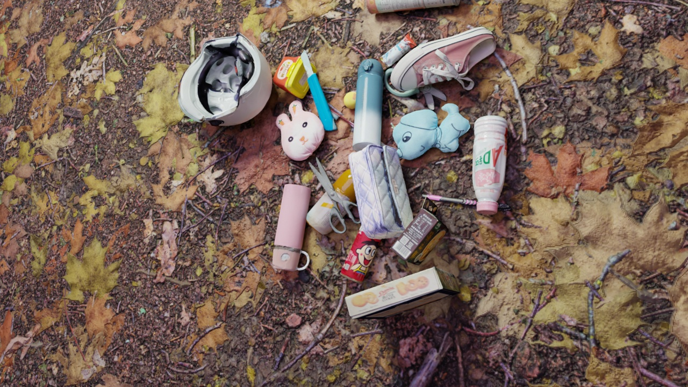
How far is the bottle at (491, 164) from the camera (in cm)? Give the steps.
Edge pixels: (490, 115), (488, 214)
Physical span across the line of sight ≈ 20.2 cm
Span in pixels = √((490 - 488)² + (214 - 115)²) = 99 px
Focal length ≈ 490 px
Distance = focal length × physical span / span in pixels = 490 × 20.2 / 99 = 100.0 cm
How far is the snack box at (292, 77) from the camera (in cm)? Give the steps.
Edge pixels: (299, 56), (299, 98)
Physical span across the line of sight ≈ 10.6 cm
Span in pixels = 98 - 56 = 42 px
Distance = focal length × physical span / span in pixels = 490 × 10.6 / 42 = 123.7 cm
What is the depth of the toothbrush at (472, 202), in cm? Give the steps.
Edge pixels: (422, 196), (511, 208)
Physical span across the line of sight ≈ 18.7 cm
Span in pixels = √((511 - 422)² + (208 - 196)²) = 90 px
Distance = focal length × physical span / span in pixels = 490 × 18.7 / 90 = 101.8 cm
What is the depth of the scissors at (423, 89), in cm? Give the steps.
Edge pixels: (384, 72), (446, 99)
Physical span across the line of sight ≈ 15.7 cm
Span in pixels = √((446 - 384)² + (99 - 72)²) = 68 px
Distance = focal length × physical span / span in pixels = 490 × 15.7 / 68 = 113.1 cm
